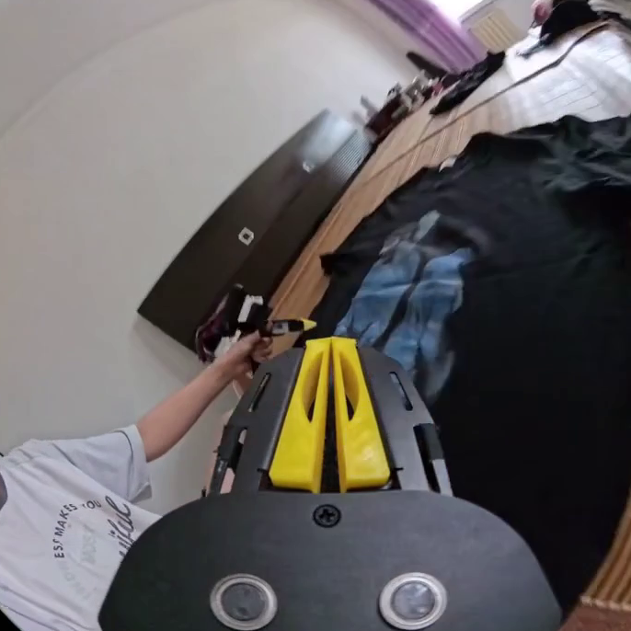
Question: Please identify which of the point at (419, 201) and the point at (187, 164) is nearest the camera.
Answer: Closer: the point at (419, 201)

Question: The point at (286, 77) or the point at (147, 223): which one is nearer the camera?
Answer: Closer: the point at (147, 223)

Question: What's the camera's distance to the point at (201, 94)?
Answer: Roughly 169 centimetres.

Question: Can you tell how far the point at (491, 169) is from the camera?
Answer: Depth: 47 centimetres.

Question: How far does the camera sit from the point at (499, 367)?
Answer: I'd say 26 centimetres.

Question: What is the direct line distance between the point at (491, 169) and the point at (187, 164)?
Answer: Around 204 centimetres.

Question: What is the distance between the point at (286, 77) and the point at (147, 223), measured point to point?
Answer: Straight line: 206 centimetres.

